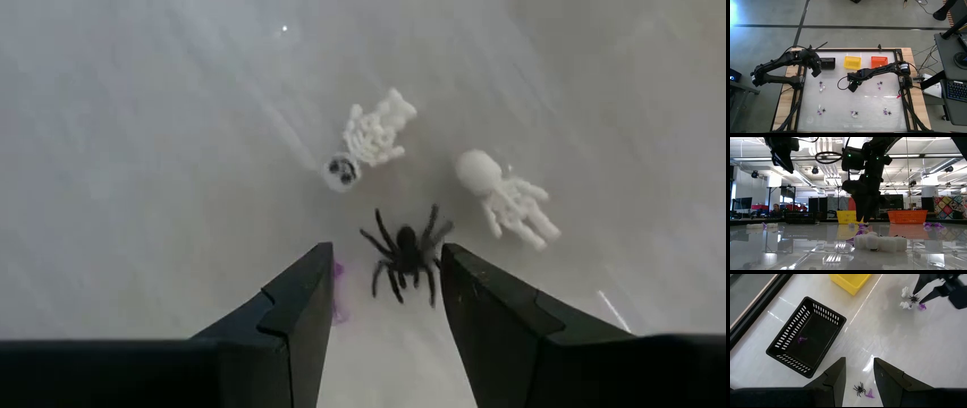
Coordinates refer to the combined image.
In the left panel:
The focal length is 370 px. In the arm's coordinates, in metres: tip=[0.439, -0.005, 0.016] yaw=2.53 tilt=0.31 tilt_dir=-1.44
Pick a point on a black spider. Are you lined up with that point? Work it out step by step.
Black spider: at (405, 260)
Spot straight below the gripper: (404, 250)
Gap right in the image ≈ 0.001 m
Gap up in the image ≈ -0.003 m
Image right, in the arm's axes = (cos(yaw), sin(yaw)) = (cos(2.53), sin(2.53)) = (-0.819, 0.574)
Image up, in the arm's axes = (-sin(yaw), cos(yaw)) = (-0.574, -0.819)
Move = gap right * image right + gap up * image up = 0.001 * (-0.819, 0.574) + (-0.003) * (-0.574, -0.819) = (0.001, 0.003) m
New position = tip + move = (0.439, -0.005) + (0.001, 0.003) = (0.440, -0.002) m
Distance to move = sqrt(0.001^2 + 0.003^2) = 0.003 m
Lined up (within 0.02 m)? 0.003 < 0.02, so yes
